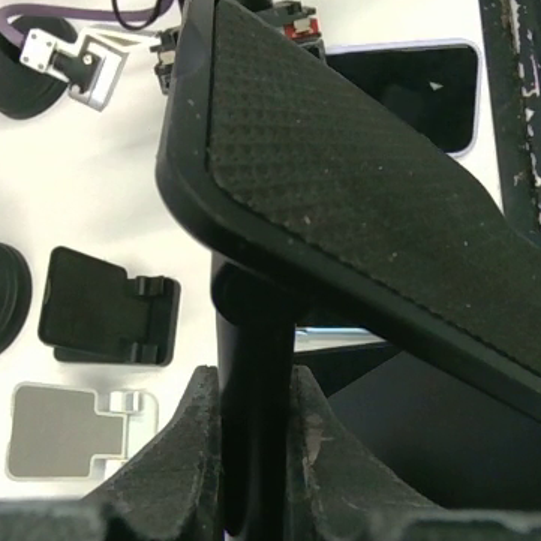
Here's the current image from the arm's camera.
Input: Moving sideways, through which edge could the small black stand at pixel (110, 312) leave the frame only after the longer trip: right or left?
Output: Right.
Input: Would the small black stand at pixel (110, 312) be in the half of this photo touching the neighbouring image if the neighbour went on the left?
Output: Yes.
